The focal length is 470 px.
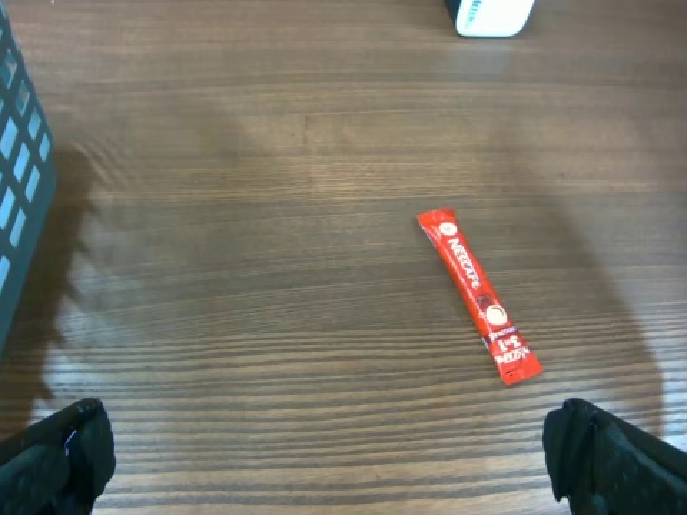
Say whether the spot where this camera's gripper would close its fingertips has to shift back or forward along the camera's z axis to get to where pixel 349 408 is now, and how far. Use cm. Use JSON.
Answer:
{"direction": "forward", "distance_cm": 22.6}

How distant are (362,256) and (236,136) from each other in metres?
0.166

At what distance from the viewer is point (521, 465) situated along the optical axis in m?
0.319

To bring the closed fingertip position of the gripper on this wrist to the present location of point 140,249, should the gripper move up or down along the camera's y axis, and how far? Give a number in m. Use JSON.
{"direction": "up", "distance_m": 0.040}

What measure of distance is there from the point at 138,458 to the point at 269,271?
15.6 centimetres

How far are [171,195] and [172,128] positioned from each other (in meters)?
0.077

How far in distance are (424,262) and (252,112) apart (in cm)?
21.8

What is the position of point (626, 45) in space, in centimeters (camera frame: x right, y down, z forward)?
(35.5, -26.7, 58.5)

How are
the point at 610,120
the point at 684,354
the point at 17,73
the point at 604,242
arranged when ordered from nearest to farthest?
1. the point at 17,73
2. the point at 684,354
3. the point at 604,242
4. the point at 610,120

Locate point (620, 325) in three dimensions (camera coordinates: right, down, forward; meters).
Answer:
(0.228, 0.056, 0.384)

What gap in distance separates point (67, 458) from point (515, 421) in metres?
0.317

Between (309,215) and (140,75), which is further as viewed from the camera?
(140,75)

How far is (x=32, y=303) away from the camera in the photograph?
0.326 meters

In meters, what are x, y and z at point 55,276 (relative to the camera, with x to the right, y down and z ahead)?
(-0.213, 0.014, 0.338)

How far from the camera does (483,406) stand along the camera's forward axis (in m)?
0.335

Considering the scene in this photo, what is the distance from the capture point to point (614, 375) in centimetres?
36.1

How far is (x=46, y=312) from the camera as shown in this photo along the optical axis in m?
0.324

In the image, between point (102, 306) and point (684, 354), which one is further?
point (684, 354)

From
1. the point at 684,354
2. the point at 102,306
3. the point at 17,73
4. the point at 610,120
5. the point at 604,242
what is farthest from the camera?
the point at 610,120

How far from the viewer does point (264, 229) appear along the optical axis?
382mm

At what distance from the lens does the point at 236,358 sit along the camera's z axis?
0.328 metres

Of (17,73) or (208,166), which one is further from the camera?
(208,166)

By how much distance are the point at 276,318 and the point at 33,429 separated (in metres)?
0.272

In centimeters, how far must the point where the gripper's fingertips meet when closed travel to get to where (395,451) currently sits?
24.0

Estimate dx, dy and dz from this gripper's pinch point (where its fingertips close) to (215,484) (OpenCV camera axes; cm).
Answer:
(-7.8, 10.8, 19.2)

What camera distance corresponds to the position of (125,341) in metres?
0.322

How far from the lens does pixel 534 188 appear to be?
44.6 centimetres
